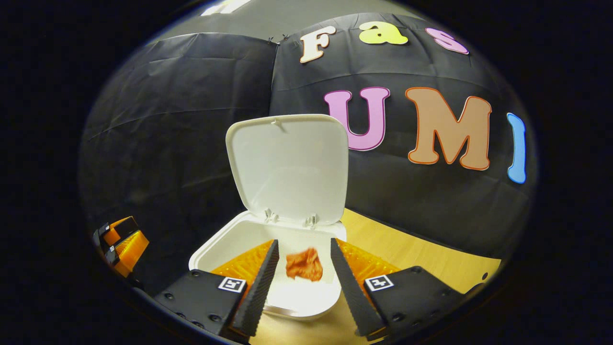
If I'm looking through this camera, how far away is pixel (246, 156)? 22.6 centimeters
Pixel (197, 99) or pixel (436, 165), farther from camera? pixel (197, 99)
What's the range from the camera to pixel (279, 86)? 70.0 centimeters
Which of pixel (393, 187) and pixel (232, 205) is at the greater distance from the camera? pixel (232, 205)
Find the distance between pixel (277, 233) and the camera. 26.4 centimeters
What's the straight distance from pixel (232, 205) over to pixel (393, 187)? 104.5 centimeters
